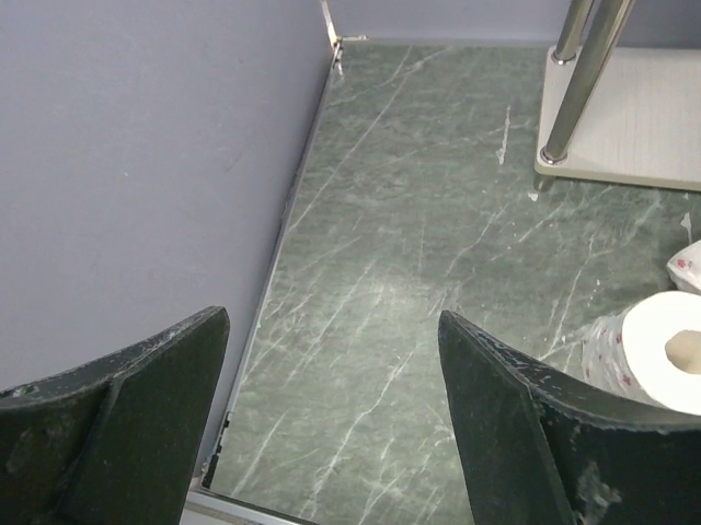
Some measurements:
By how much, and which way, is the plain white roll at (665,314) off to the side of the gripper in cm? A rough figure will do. 28cm to the right
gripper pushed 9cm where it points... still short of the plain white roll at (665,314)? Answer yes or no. yes
